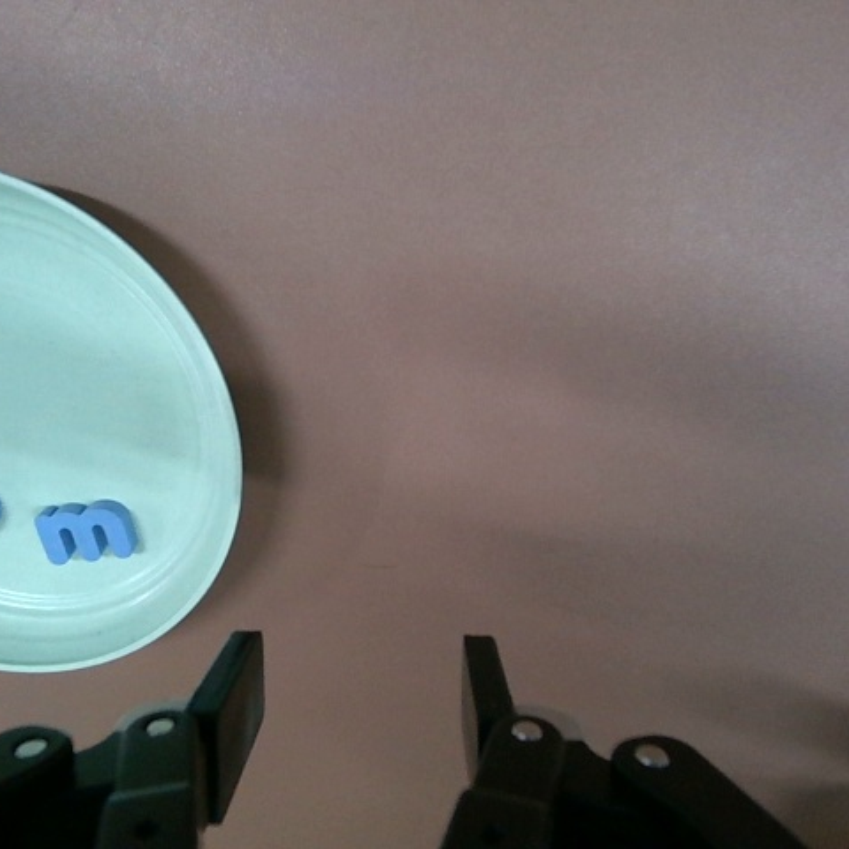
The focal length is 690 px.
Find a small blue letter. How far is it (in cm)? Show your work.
Pixel: (101, 526)
Endpoints: (40, 535), (133, 527)
Apparent size = sqrt((133 - 40)^2 + (535 - 527)^2) = 93 px
Real size: about 3.9 cm
Distance = focal length * real size / apparent size = 690 * 3.9 / 93 = 28.9 cm
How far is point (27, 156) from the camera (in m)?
0.239
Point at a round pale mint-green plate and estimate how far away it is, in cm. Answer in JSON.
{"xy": [15, 352], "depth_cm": 26.0}
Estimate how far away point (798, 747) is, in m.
0.320
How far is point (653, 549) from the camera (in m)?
0.286
